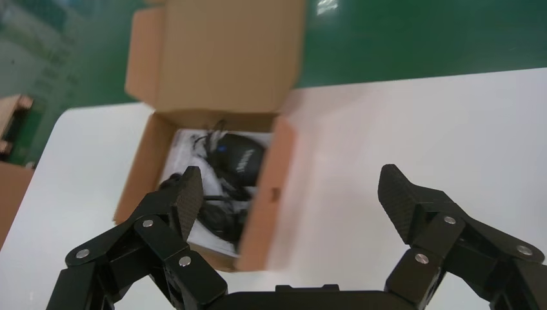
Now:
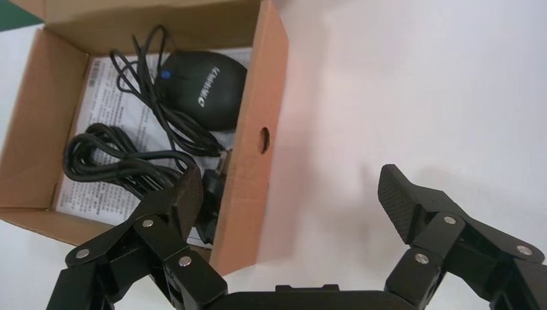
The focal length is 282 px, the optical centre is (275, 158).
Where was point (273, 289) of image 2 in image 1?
[273, 289]
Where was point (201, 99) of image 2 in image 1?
[242, 167]
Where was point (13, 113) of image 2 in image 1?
[132, 164]
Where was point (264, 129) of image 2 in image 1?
[275, 188]
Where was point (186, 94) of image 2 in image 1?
[233, 163]
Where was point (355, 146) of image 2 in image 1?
[329, 202]
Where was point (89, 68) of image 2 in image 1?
[174, 136]
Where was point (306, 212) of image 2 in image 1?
[297, 241]
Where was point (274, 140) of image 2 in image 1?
[282, 194]
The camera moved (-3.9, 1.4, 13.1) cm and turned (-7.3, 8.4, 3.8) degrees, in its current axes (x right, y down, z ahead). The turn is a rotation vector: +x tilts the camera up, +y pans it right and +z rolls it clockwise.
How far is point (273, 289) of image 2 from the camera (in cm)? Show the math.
In image 1: (273, 289)
Lens distortion: small
Without the rotation = (273, 289) rotated by (7.3, -8.4, -3.8) degrees = (240, 250)
Parallax in y = 250 − 289 = -39 px
Pixels from centre = 250 − 158 = 92 px
Depth = (focal length × move down − pixels from centre × move ahead) ÷ parallax = (282 × 1.4 − 92 × 13.1) ÷ (-39) = (394.8 − 1205.2) ÷ (-39) = -810.4 ÷ (-39) = 20.8 cm
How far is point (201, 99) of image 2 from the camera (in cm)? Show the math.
In image 1: (242, 167)
Lens distortion: small
Without the rotation = (242, 167) rotated by (7.3, -8.4, -3.8) degrees = (198, 134)
Parallax in y = 134 − 99 = 35 px
Pixels from centre = 134 − 158 = -24 px
Depth = (focal length × move down − pixels from centre × move ahead) ÷ parallax = (282 × 1.4 − (-24) × 13.1) ÷ 35 = (394.8 − (-314.4)) ÷ 35 = 709.2 ÷ 35 = 20.3 cm
